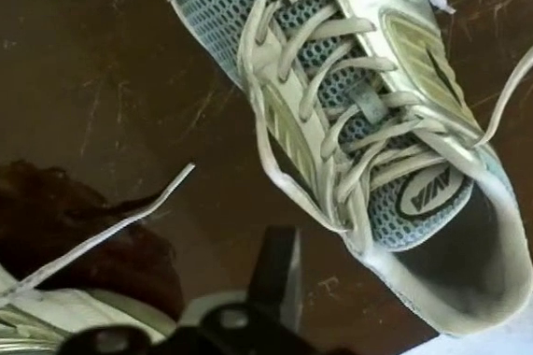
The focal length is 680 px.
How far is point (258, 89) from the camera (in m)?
0.283
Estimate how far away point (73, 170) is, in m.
0.368
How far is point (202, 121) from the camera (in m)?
0.370
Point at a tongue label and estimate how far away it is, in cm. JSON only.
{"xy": [431, 188], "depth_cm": 28.2}
